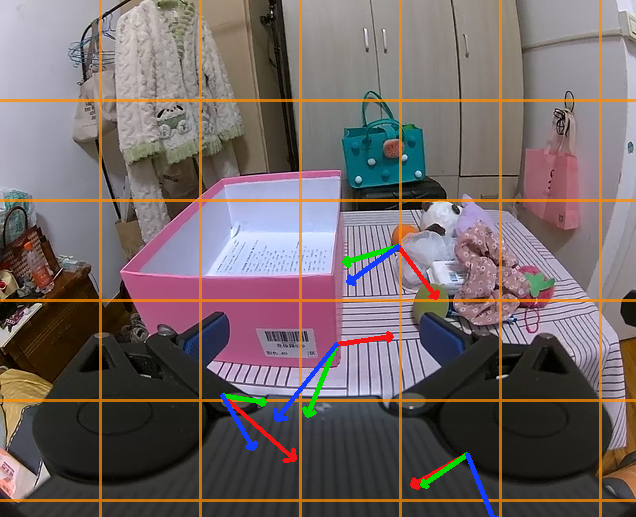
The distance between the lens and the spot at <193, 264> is 37.9 cm.
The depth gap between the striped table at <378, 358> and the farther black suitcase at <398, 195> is 75.4 cm.
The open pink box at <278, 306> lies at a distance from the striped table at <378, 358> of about 11.5 cm.
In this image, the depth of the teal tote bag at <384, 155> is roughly 99.7 cm.
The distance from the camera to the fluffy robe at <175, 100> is 81.5 cm.
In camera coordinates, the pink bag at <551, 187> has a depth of 84.0 cm.
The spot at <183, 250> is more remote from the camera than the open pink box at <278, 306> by 12.9 cm.
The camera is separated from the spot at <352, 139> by 96.8 cm.
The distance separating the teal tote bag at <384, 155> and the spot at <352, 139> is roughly 12.7 cm.
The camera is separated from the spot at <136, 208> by 85.9 cm.
